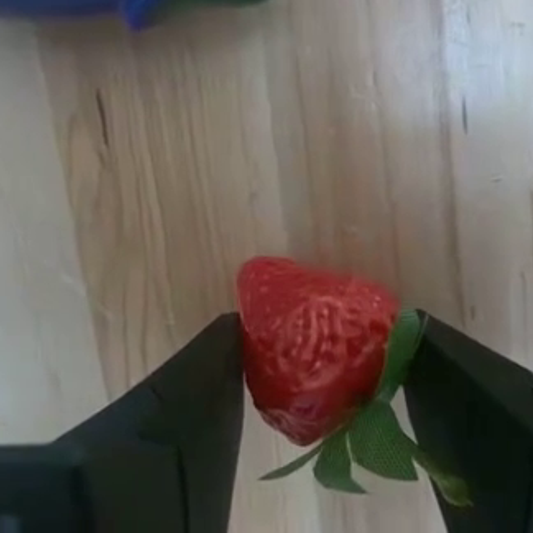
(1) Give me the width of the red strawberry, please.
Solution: Maybe 0.023 m.
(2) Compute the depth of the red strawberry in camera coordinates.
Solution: Estimated at 0.084 m.
